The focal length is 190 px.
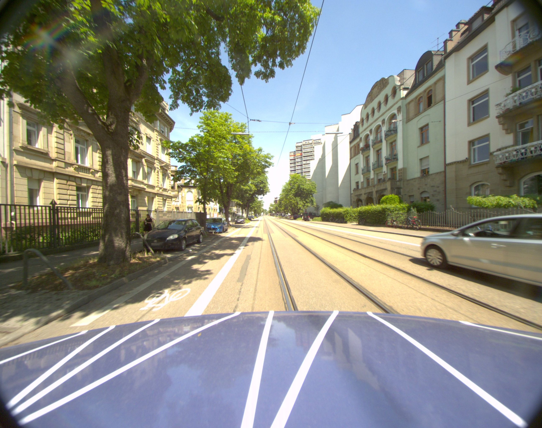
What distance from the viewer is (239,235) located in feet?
53.0

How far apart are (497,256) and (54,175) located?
21.9 m

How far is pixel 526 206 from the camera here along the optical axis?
9.55 metres

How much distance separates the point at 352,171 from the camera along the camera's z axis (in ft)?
123

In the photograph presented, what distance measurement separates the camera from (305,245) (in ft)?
32.6

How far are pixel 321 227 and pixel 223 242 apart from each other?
1419cm

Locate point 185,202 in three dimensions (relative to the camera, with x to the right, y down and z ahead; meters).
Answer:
(-18.10, -2.93, 40.03)

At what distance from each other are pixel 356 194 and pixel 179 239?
29.9 meters

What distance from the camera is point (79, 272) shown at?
5.20m

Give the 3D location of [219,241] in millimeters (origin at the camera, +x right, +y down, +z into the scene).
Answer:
(-3632, 1713, 13105)

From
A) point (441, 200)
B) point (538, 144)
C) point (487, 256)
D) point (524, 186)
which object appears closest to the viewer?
point (487, 256)

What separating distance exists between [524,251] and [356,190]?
30.1m

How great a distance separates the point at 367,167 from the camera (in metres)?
31.6

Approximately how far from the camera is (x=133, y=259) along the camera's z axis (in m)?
6.43

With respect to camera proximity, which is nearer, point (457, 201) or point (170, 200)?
point (457, 201)

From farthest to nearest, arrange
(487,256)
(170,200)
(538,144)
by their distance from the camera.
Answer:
(170,200) > (538,144) > (487,256)

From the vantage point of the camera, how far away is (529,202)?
9557 mm

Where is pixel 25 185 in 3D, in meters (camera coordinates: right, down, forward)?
(-15.03, -1.84, 11.61)

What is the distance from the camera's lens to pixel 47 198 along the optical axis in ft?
42.0

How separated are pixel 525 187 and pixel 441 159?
22.1ft

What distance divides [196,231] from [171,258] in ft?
8.65

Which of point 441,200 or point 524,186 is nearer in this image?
point 524,186

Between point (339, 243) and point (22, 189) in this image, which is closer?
point (339, 243)
